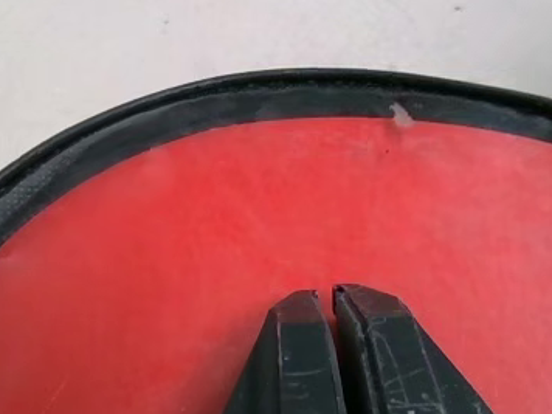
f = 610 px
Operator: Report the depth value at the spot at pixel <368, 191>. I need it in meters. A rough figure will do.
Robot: 0.13m from the camera.
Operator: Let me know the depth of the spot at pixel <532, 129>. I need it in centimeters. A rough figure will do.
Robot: Roughly 15cm.
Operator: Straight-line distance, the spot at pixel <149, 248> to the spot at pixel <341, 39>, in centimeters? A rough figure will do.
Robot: Looks like 11cm.
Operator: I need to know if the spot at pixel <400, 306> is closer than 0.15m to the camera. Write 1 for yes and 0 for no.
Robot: 1
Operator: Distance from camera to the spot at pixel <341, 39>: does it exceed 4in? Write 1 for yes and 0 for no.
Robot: 1
